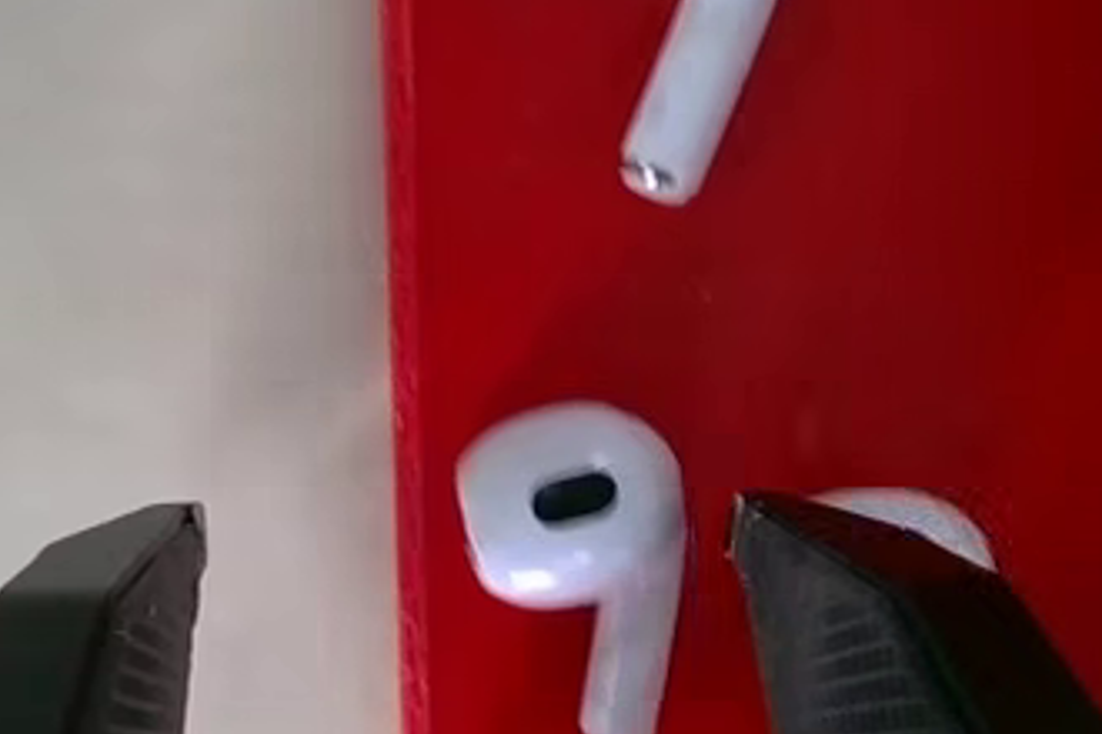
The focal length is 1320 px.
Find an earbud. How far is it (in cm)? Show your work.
Location: (566, 515)
Edge pixels: (482, 578), (682, 578)
Apparent span = 682 − 482 = 200 px
True span ≈ 1.9 cm
Distance = focal length × true span ÷ apparent span = 1320 × 1.9 ÷ 200 = 12.5 cm
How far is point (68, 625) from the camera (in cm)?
7.3
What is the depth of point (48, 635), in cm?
7.3
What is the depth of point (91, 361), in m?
0.130
